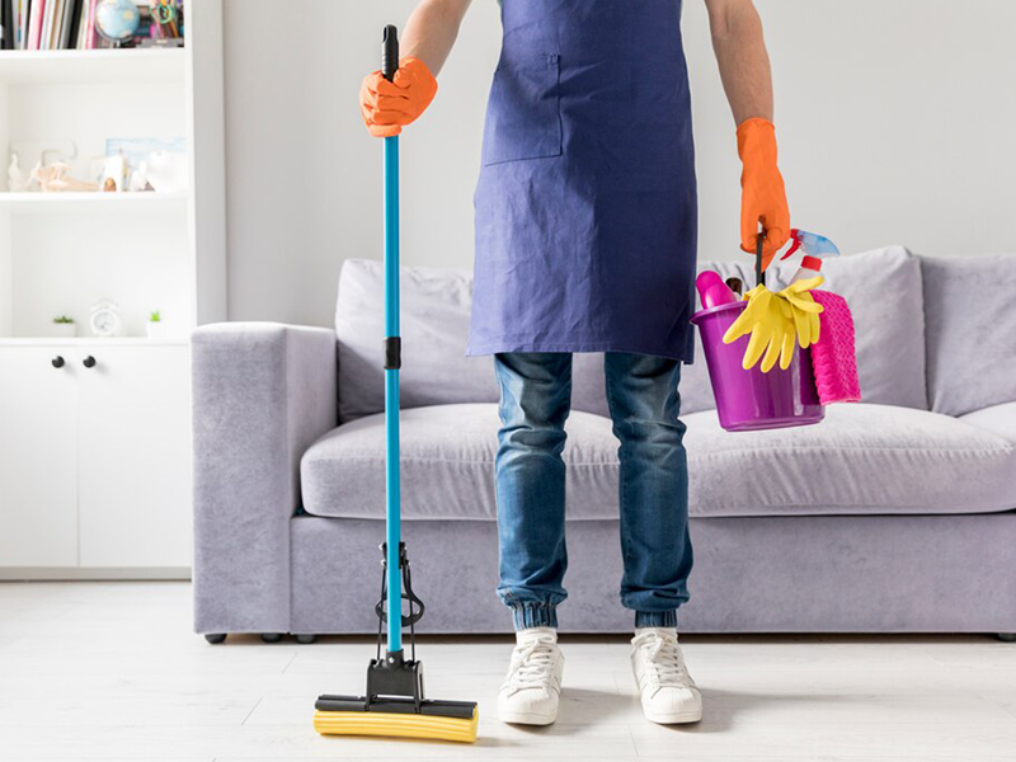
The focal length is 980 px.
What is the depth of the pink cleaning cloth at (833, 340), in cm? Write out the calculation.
Edges: (826, 290), (838, 402)
True size ≈ 15.2 cm
Size in pixels = √((838 − 826)² + (402 − 290)²) = 113 px
Depth = focal length × true size / size in pixels = 980 × 15.2 / 113 = 131.8 cm
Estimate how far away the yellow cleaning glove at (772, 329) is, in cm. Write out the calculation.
Edges: (724, 334), (820, 334)
True size ≈ 12.5 cm
Size in pixels = 820 − 724 = 96 px
Depth = focal length × true size / size in pixels = 980 × 12.5 / 96 = 127.6 cm
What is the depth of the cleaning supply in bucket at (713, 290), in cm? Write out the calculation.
Edges: (708, 269), (719, 306)
True size ≈ 5.5 cm
Size in pixels = √((719 − 708)² + (306 − 269)²) = 39 px
Depth = focal length × true size / size in pixels = 980 × 5.5 / 39 = 138.2 cm
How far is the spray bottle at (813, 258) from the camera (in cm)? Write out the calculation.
Edges: (782, 255), (839, 255)
True size ≈ 8.3 cm
Size in pixels = 839 − 782 = 57 px
Depth = focal length × true size / size in pixels = 980 × 8.3 / 57 = 142.7 cm
